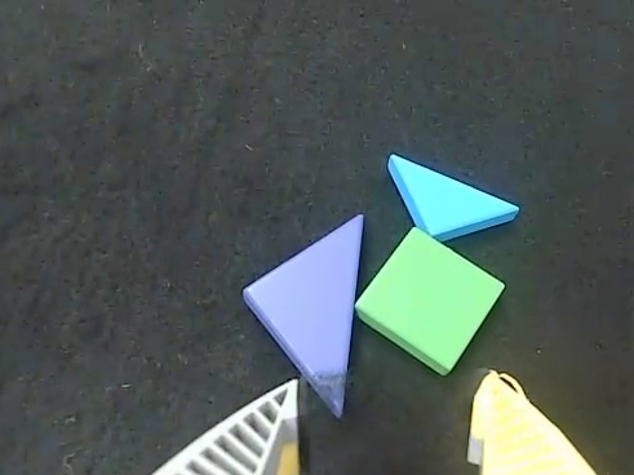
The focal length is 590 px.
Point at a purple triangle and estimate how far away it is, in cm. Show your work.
Pixel: (311, 303)
Endpoints: (247, 305), (353, 316)
Size in pixels = √((353 − 247)² + (316 − 305)²) = 107 px
Actual size ≈ 3.2 cm
Distance = focal length × actual size / size in pixels = 590 × 3.2 / 107 = 17.6 cm
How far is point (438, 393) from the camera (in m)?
0.179
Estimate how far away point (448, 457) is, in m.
0.172
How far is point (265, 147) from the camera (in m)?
0.207
